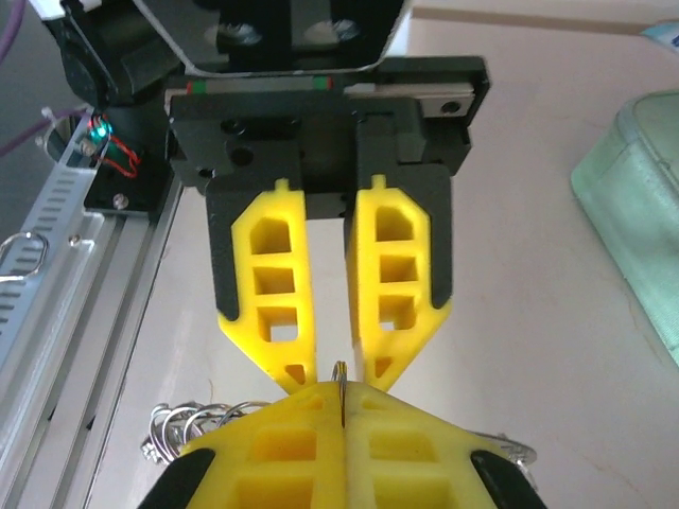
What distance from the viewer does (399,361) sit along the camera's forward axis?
11.2 centimetres

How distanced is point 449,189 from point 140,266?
0.32 m

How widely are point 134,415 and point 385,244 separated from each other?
10.60 inches

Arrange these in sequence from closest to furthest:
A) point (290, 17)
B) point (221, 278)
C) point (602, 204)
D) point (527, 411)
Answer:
point (290, 17) < point (221, 278) < point (527, 411) < point (602, 204)

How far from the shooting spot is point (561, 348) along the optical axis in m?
0.34

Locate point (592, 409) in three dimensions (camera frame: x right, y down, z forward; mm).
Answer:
(193, 118, 312)

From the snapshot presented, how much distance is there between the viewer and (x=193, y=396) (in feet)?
1.00

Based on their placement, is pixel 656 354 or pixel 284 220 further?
pixel 656 354

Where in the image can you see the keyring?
(342, 376)

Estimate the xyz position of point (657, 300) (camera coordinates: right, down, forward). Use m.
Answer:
(0.262, 0.038, 0.338)

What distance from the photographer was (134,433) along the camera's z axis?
0.29 meters

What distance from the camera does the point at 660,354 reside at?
33.7cm

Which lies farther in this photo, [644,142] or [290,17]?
[644,142]

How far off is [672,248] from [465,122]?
0.28m

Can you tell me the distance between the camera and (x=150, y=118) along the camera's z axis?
369mm

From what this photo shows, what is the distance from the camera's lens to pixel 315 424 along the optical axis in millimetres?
72

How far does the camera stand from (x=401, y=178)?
11.4 centimetres
